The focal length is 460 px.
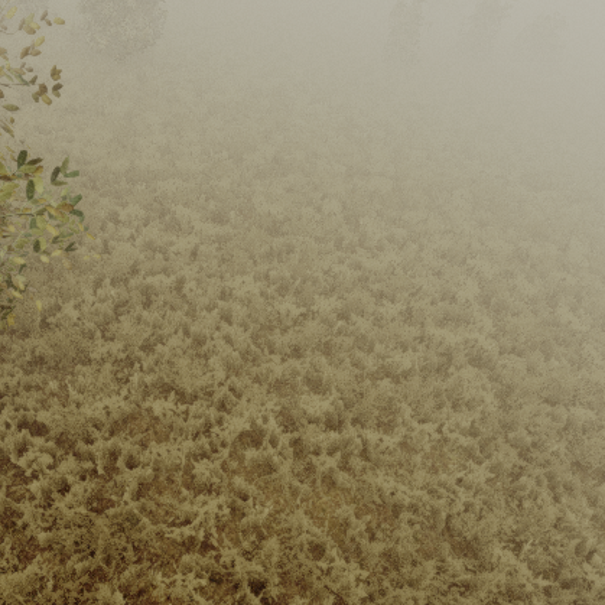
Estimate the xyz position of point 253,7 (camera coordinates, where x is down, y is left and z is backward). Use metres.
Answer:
(-17.83, 2.99, -26.95)

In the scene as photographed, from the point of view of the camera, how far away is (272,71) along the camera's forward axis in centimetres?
1799

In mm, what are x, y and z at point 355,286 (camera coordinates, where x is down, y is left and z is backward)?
(-348, -1084, -9545)

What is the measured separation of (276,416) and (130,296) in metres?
3.43

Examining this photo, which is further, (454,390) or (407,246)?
(407,246)

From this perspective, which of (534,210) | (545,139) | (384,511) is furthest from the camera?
(545,139)

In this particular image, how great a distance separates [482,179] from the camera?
14.1m

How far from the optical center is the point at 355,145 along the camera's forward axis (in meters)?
14.7

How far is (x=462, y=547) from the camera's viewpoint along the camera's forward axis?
20.6ft

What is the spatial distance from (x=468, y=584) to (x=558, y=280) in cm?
736

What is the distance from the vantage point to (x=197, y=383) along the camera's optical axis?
6.80 metres

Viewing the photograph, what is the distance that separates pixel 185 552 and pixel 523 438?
533 cm

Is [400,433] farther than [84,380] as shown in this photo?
Yes

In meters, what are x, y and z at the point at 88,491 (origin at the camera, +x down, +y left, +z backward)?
(2.20, 2.51, -5.45)

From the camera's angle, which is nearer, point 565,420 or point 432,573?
point 432,573

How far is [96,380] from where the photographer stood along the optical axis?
6595mm

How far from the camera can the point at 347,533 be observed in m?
5.79

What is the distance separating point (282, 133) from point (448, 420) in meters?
10.1

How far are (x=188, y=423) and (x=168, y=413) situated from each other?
308mm

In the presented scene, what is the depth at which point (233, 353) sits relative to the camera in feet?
24.1

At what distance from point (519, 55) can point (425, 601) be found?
1307 inches

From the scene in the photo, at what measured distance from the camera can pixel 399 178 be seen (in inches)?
540

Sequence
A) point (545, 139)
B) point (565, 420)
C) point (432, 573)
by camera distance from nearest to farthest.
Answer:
1. point (432, 573)
2. point (565, 420)
3. point (545, 139)
